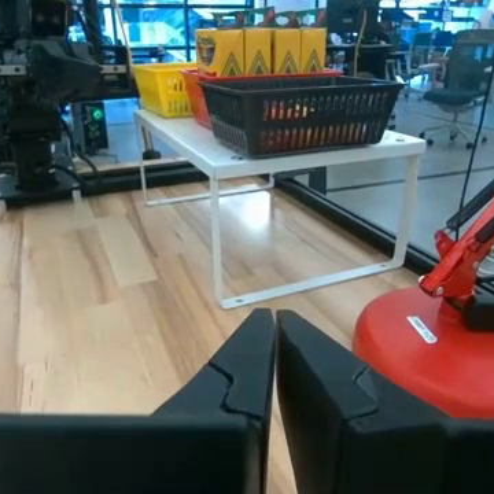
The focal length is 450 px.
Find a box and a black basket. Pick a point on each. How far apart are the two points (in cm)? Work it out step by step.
Box: at (218, 41), depth: about 42.6 cm
Black basket: at (298, 114), depth: about 34.7 cm
Offset across the image: about 11.5 cm
Depth offset = 42.6 - 34.7 = 7.9 cm
Straight-line distance = sqrt(offset across the image^2 + depth offset^2) = sqrt(11.5^2 + 7.9^2) = 14.0 cm
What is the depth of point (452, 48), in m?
3.535
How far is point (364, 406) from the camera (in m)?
0.061
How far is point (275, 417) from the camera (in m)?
0.296
